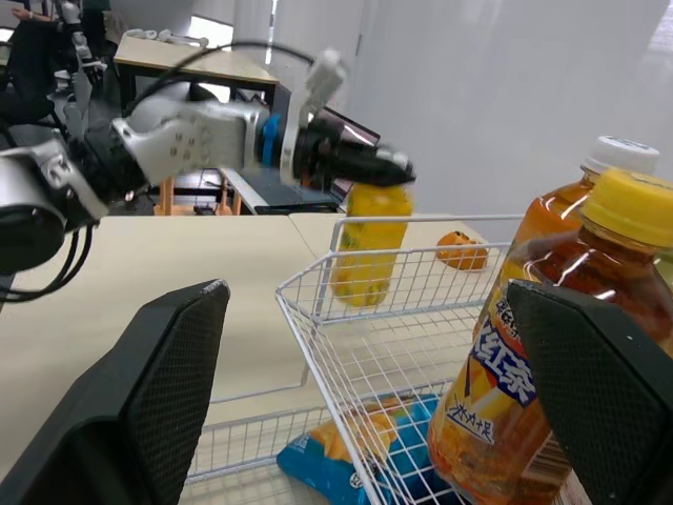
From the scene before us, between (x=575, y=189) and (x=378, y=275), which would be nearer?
(x=575, y=189)

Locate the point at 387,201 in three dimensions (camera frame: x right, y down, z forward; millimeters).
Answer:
(44, -50, 372)

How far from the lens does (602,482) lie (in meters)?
0.070

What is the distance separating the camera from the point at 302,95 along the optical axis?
0.340 meters

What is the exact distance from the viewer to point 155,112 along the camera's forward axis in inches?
13.34

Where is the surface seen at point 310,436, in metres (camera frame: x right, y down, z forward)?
(-0.024, 0.149, 0.344)

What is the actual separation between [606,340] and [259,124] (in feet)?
1.111

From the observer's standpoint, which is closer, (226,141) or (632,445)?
(632,445)

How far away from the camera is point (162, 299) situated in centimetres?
8.0

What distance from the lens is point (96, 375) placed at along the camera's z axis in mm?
62

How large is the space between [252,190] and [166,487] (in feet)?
3.418

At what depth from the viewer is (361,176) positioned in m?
0.364

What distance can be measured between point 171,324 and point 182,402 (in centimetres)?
1.4

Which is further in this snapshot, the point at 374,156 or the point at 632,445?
the point at 374,156

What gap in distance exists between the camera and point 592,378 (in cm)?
7.2

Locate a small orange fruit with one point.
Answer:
(461,254)

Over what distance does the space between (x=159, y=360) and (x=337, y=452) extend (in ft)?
0.936

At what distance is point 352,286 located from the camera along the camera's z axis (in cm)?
37.9
